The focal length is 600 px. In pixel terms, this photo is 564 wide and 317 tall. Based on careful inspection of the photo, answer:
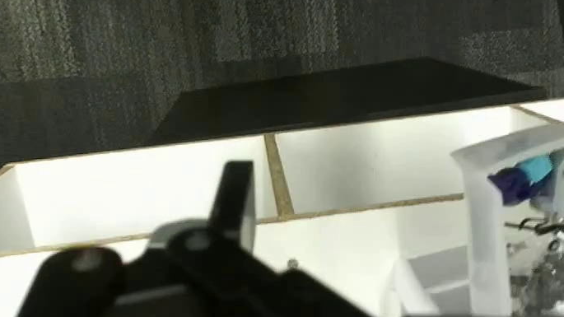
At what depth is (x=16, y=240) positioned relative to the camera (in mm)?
685

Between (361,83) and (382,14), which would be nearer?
(361,83)

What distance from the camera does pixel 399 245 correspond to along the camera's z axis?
43.5cm

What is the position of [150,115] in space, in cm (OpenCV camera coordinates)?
(-27.2, -8.9, 126.3)

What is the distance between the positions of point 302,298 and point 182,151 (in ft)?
2.14

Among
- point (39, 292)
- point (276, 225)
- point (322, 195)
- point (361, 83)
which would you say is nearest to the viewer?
point (39, 292)

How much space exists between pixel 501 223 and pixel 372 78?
809mm

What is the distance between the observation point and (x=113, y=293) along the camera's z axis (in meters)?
0.10

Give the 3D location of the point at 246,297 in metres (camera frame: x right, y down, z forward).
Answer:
(-0.005, 0.021, 0.091)

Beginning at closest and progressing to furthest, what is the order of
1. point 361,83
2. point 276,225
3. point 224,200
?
point 224,200 < point 276,225 < point 361,83

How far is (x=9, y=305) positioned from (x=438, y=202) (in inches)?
12.46

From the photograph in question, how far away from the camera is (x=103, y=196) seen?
0.74m

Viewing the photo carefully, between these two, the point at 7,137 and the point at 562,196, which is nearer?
the point at 562,196

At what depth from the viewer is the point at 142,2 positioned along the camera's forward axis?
120.7 centimetres

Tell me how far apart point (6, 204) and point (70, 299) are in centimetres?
64.5

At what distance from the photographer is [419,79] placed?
1.02 meters

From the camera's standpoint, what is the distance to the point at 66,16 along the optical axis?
120.7 cm

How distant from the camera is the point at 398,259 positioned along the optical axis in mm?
437

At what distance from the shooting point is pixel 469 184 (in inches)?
11.91

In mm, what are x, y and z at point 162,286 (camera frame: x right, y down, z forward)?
(-22, 24, 111)

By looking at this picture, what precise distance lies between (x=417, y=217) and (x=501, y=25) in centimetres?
96.6

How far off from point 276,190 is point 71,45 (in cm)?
82.0

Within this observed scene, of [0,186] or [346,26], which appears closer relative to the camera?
[0,186]
